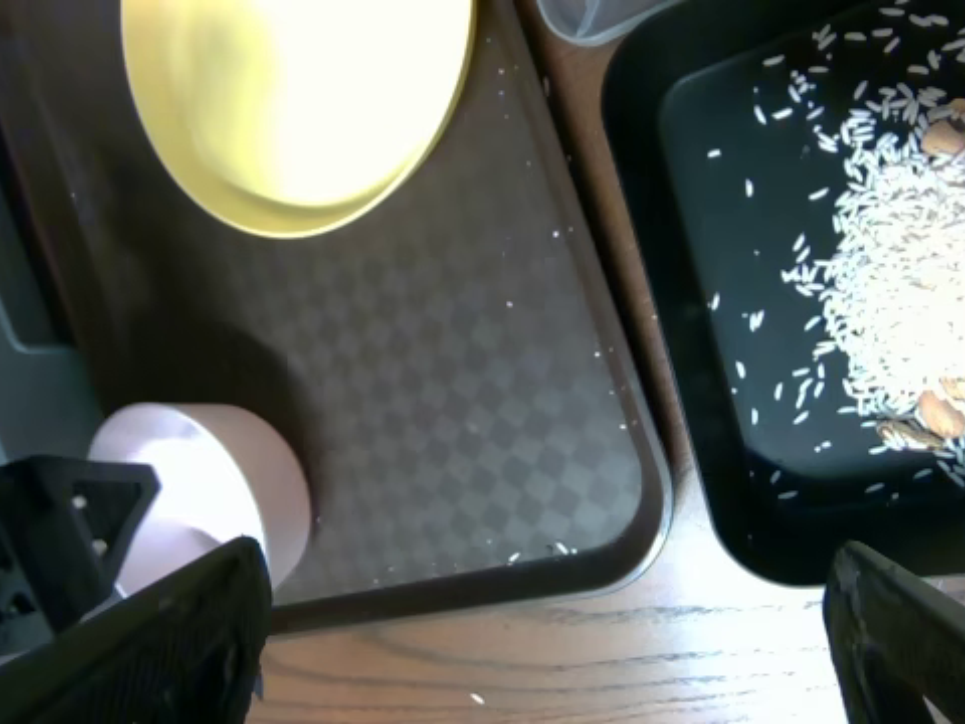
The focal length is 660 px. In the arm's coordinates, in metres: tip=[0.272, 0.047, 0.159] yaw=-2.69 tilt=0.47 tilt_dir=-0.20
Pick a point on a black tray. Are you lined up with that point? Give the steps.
Black tray: pixel (686, 73)
Going straight down, the gripper lands at: (695, 402)
Offset right in the image ≈ -0.010 m
Offset up in the image ≈ 0.115 m
Image right, in the arm's axes = (cos(yaw), sin(yaw)) = (cos(-2.69), sin(-2.69)) = (-0.900, -0.436)
Image up, in the arm's axes = (-sin(yaw), cos(yaw)) = (0.436, -0.900)
Move = offset right × image right + offset up × image up = -0.010 × (-0.900, -0.436) + 0.115 × (0.436, -0.900) = (0.059, -0.099) m
Goal = tip + move = (0.272, 0.047) + (0.059, -0.099) = (0.331, -0.052) m
Length of the move = √(0.059² + (-0.099)²) = 0.115 m
Lined up (within 0.02 m)? 0.115 ≥ 0.02, so no
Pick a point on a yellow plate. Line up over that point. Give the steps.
Yellow plate: pixel (296, 91)
Going straight down, the gripper lands at: (695, 402)
Offset right in the image ≈ -0.185 m
Offset up in the image ≈ 0.124 m
Image right, in the arm's axes = (cos(yaw), sin(yaw)) = (cos(-2.69), sin(-2.69)) = (-0.900, -0.436)
Image up, in the arm's axes = (-sin(yaw), cos(yaw)) = (0.436, -0.900)
Move = offset right × image right + offset up × image up = -0.185 × (-0.900, -0.436) + 0.124 × (0.436, -0.900) = (0.221, -0.031) m
Goal = tip + move = (0.272, 0.047) + (0.221, -0.031) = (0.493, 0.016) m
Length of the move = √(0.221² + (-0.031)²) = 0.223 m
Lined up to begin with (within 0.02 m)? 0.223 ≥ 0.02, so no
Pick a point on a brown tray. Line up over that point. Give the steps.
Brown tray: pixel (413, 334)
Going straight down, the gripper lands at: (695, 402)
Offset right in the image ≈ -0.128 m
Offset up in the image ≈ 0.015 m
Image right, in the arm's axes = (cos(yaw), sin(yaw)) = (cos(-2.69), sin(-2.69)) = (-0.900, -0.436)
Image up, in the arm's axes = (-sin(yaw), cos(yaw)) = (0.436, -0.900)
Move = offset right × image right + offset up × image up = -0.128 × (-0.900, -0.436) + 0.015 × (0.436, -0.900) = (0.122, 0.042) m
Goal = tip + move = (0.272, 0.047) + (0.122, 0.042) = (0.394, 0.089) m
Length of the move = √(0.122² + 0.042²) = 0.129 m
Lined up to begin with (within 0.02 m)? 0.129 ≥ 0.02, so no
